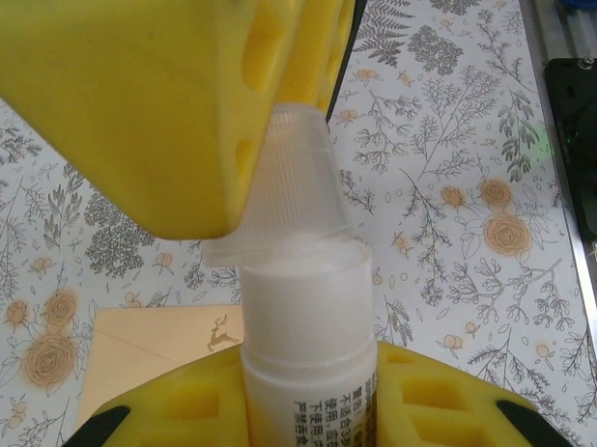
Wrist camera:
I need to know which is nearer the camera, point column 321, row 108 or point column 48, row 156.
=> point column 321, row 108
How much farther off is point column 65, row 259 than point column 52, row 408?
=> 2.0 in
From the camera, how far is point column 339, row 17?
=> 3.2 in
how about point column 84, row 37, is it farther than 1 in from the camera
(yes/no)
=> yes
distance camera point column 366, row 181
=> 13.9 in
